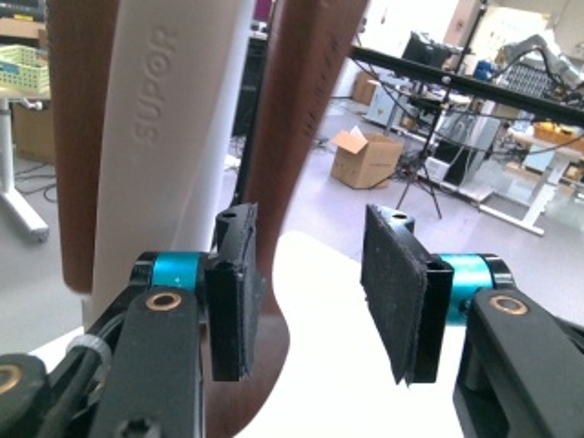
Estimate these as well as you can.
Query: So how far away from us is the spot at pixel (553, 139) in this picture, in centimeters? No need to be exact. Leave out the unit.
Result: 296
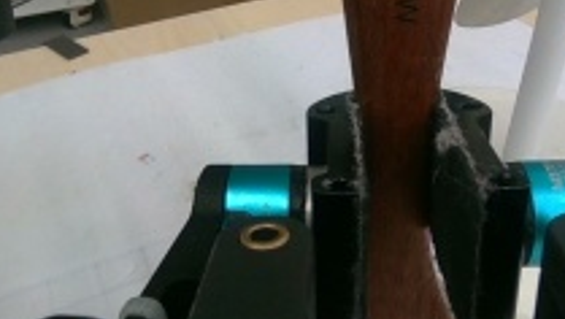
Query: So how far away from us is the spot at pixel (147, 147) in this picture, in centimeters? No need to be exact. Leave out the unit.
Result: 40
